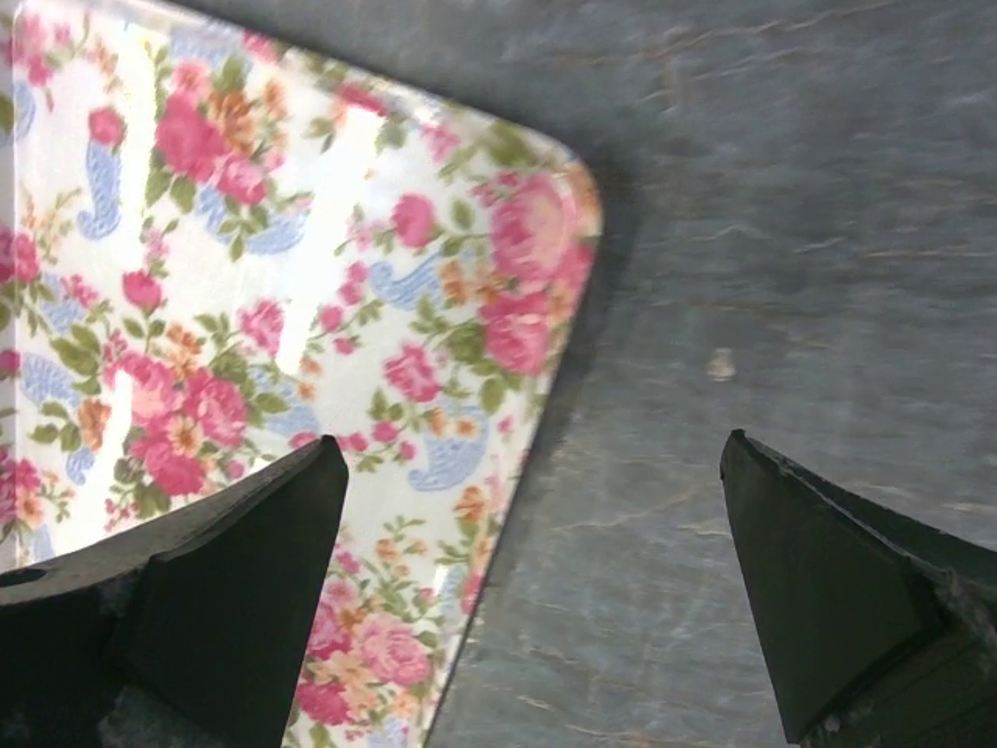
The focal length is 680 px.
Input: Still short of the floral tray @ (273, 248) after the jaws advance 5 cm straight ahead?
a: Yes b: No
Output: a
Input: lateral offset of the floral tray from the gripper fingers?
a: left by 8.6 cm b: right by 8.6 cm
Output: a
